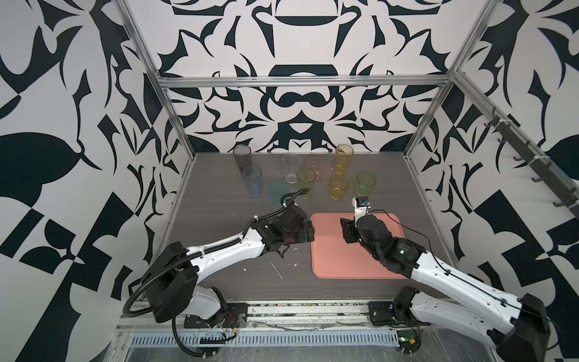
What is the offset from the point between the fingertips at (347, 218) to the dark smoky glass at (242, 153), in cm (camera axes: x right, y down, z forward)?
-43.4, -26.1, 31.3
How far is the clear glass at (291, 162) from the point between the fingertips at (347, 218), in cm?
36.8
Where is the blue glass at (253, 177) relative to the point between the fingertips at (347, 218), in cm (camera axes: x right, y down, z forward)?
-35.3, -14.4, 15.0
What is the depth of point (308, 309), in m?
0.768
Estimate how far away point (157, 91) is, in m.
0.975
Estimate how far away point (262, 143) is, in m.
1.238
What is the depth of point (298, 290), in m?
0.808
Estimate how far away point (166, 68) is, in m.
0.932
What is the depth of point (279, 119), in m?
1.126
